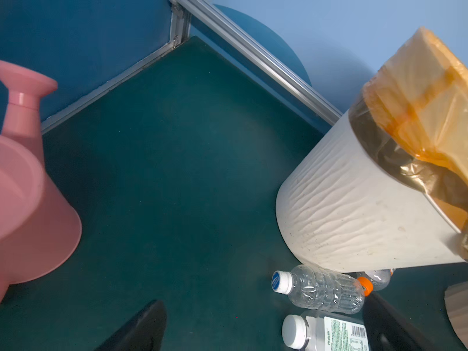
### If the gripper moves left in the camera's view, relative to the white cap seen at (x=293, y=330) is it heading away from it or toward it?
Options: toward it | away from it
away from it

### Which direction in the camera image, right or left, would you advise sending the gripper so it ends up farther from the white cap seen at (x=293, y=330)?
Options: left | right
left

